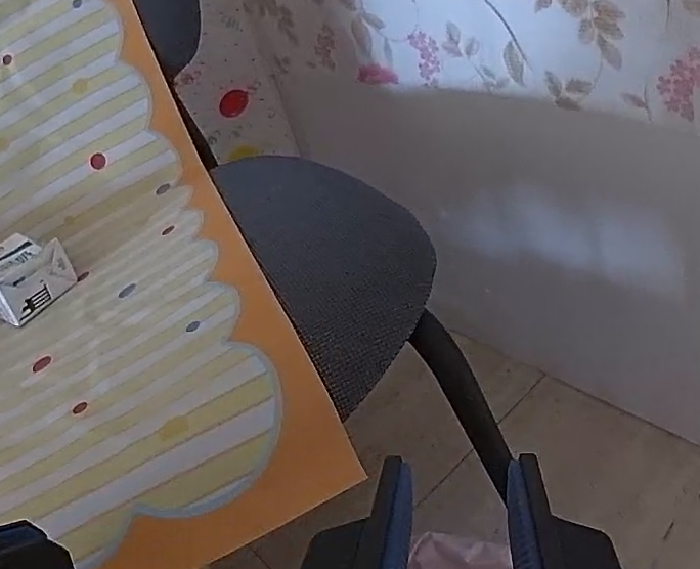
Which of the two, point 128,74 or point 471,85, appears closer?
point 128,74

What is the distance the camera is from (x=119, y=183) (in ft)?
1.82

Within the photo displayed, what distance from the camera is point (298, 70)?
890 millimetres

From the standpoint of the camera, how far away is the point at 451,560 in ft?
1.26

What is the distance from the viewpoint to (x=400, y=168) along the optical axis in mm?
831

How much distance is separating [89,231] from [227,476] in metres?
0.36

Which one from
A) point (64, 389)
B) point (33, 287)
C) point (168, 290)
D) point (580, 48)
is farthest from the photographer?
point (580, 48)

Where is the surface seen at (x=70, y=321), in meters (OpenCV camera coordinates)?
(-0.198, 0.023, 0.412)

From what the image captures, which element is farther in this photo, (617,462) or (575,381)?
(575,381)

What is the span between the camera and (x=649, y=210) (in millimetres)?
547

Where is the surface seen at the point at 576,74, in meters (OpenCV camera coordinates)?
(0.200, -0.195, 0.527)

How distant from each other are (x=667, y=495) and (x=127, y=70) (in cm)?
72.9

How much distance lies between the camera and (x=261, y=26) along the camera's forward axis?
898 millimetres

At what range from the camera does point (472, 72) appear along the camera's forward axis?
629mm

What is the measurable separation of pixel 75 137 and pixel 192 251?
0.22 m

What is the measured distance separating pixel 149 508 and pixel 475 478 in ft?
1.87

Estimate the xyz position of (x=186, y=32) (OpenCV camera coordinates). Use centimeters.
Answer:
(-15.7, -23.1, 53.8)

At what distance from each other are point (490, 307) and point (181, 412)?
0.63 metres

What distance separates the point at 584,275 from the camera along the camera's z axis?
670 millimetres

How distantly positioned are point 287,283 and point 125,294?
0.14 metres

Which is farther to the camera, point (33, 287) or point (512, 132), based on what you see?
point (512, 132)

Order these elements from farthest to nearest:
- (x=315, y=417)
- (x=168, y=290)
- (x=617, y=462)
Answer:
(x=617, y=462) → (x=168, y=290) → (x=315, y=417)

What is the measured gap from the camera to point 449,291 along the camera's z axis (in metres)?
0.92
